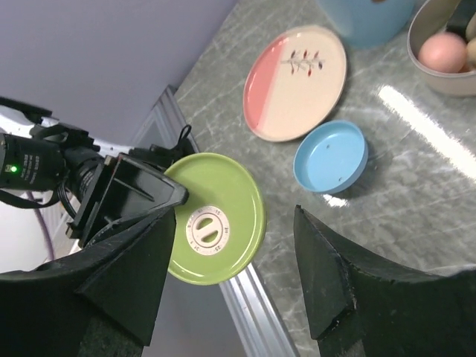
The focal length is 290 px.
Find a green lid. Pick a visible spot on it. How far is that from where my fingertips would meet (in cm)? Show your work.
Where the fingertips would meet: pixel (232, 213), depth ≈ 14.9 cm
Green lid: pixel (220, 230), depth ≈ 25.0 cm
Ahead = object depth − fingertip depth = 25.0 − 14.9 = 10.1 cm
Right of the fingertips ≈ -1.4 cm
Down from the fingertips ≈ 2.7 cm
Total distance = √(ahead² + right² + down²) = √(10.1² + (-1.4)² + 2.7²) = 10.5 cm
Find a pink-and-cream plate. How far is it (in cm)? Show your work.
Pixel: (296, 78)
Opposite edges: (257, 134), (332, 33)
Apparent span = √((332 − 257)² + (134 − 33)²) = 126 px
Actual span ≈ 20.8 cm
Distance from the camera = focal length × actual span ÷ apparent span = 290 × 20.8 ÷ 126 = 47.9 cm
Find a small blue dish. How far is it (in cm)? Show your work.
Pixel: (331, 156)
Opposite edges: (302, 186), (359, 130)
Apparent span = √((359 − 302)² + (186 − 130)²) = 80 px
Actual span ≈ 11.2 cm
Distance from the camera = focal length × actual span ÷ apparent span = 290 × 11.2 ÷ 80 = 40.6 cm
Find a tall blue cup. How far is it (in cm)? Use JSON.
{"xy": [366, 22], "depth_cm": 38.7}
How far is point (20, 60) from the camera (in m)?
0.62
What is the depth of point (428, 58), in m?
0.33
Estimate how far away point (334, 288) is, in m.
0.08
